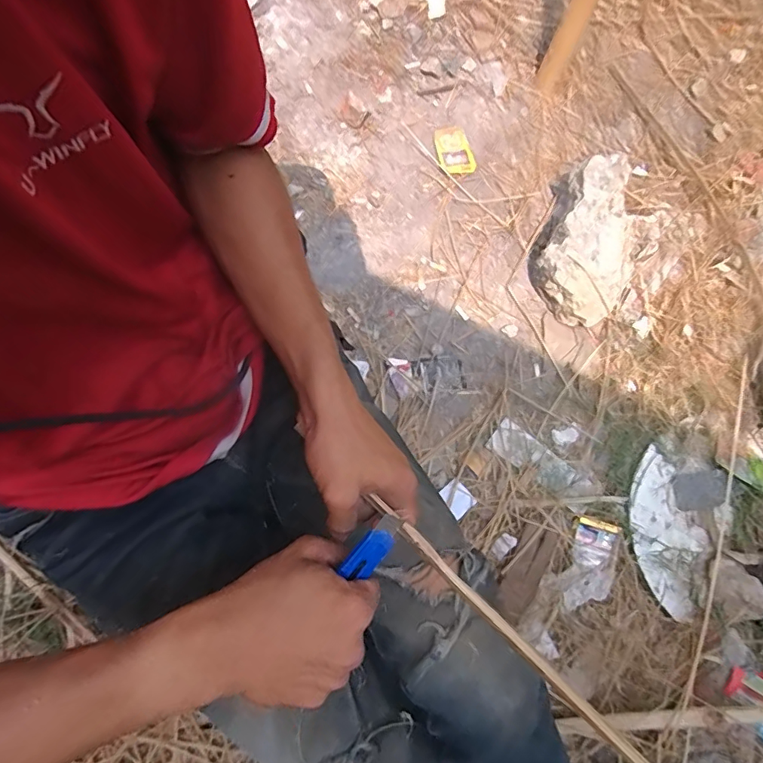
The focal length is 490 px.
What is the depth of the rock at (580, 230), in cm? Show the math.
Opposite edges: (592, 156), (590, 326)
True size ≈ 31.1 cm
Apparent size = sqrt((592 - 590)^2 + (326 - 156)^2) = 170 px
Distance from the camera = focal length * true size / apparent size = 490 * 31.1 / 170 = 89.6 cm
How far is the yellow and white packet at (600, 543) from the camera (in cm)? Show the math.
Opposite edges: (601, 520), (587, 569)
True size ≈ 8.3 cm
Apparent size = sqrt((601 - 587)^2 + (569 - 520)^2) = 51 px
Distance from the camera = focal length * true size / apparent size = 490 * 8.3 / 51 = 79.7 cm
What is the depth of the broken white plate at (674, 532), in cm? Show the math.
Opposite edges: (651, 443), (690, 621)
True size ≈ 29.7 cm
Apparent size = sqrt((690 - 651)^2 + (621 - 443)^2) = 182 px
Distance from the camera = focal length * true size / apparent size = 490 * 29.7 / 182 = 80.0 cm
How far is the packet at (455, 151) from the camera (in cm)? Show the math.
Opposite edges: (446, 128), (462, 176)
True size ≈ 10.1 cm
Apparent size = sqrt((462 - 446)^2 + (176 - 128)^2) = 51 px
Distance from the camera = focal length * true size / apparent size = 490 * 10.1 / 51 = 97.0 cm
